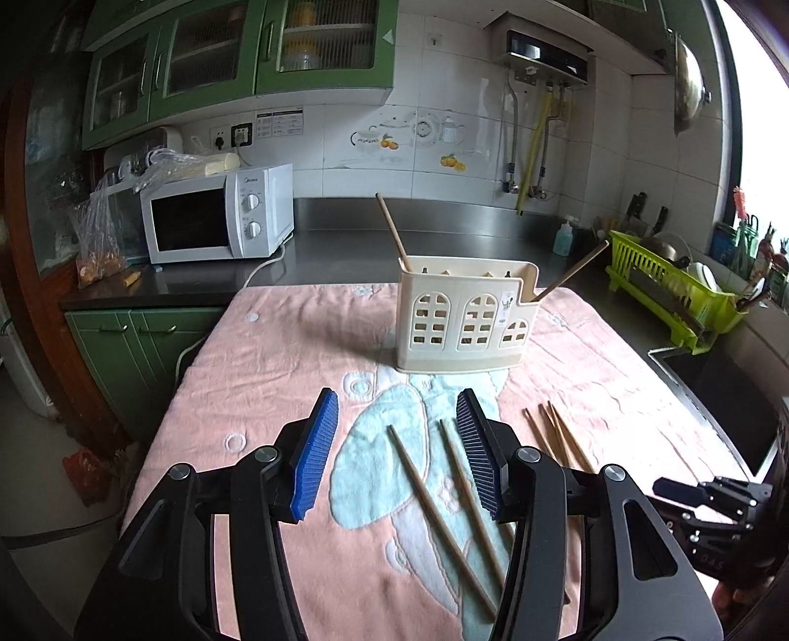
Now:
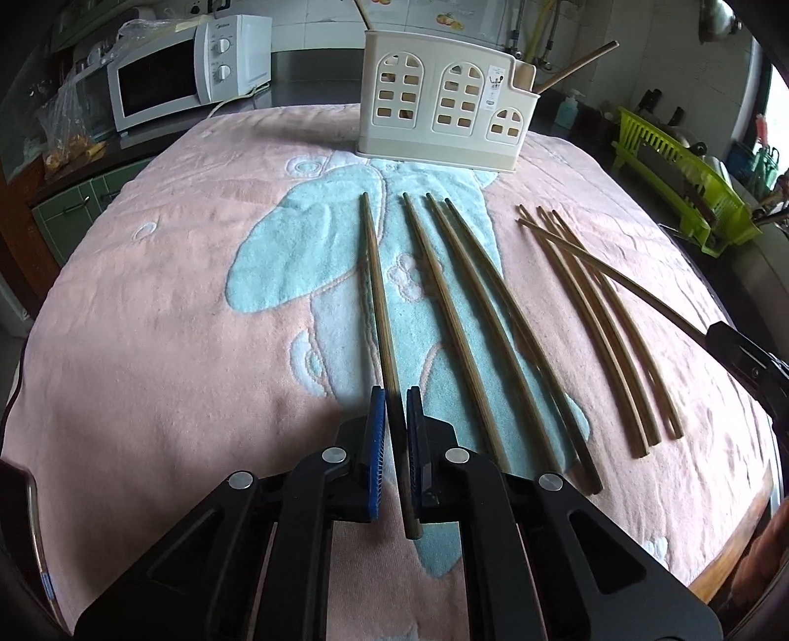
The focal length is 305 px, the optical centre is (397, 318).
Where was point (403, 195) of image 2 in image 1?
[440, 421]
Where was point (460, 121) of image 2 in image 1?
[478, 340]
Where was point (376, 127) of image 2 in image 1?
[413, 351]
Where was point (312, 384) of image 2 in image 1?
[402, 569]
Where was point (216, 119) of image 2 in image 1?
[256, 293]
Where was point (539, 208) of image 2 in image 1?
[540, 406]
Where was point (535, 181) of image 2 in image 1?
[538, 369]
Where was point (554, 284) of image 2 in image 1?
hidden
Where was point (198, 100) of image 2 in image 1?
[231, 253]
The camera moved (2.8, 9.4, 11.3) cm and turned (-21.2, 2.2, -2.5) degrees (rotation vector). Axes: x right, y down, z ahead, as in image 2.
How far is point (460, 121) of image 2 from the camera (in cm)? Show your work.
In image 1: (478, 340)
Lens distortion: too large to triangulate
Depth ≈ 26.3 cm
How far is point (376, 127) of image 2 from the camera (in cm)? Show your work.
In image 1: (413, 351)
Lens distortion: too large to triangulate
Depth ≈ 26.8 cm
